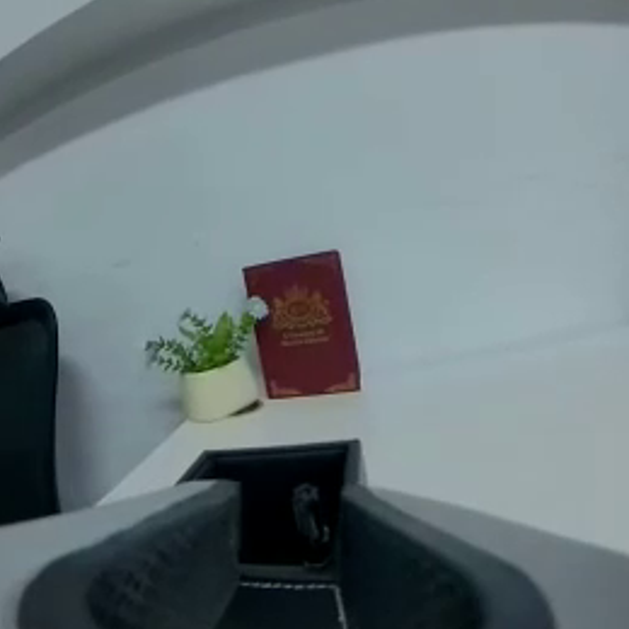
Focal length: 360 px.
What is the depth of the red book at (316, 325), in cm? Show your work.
True size ≈ 14.7 cm
Edges: (258, 337), (348, 319)
Apparent size = √((348 − 258)² + (337 − 319)²) = 92 px
Depth = focal length × true size / apparent size = 360 × 14.7 / 92 = 57.5 cm
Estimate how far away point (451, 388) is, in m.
0.48
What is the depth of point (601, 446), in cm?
26.2
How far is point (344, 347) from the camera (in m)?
0.55
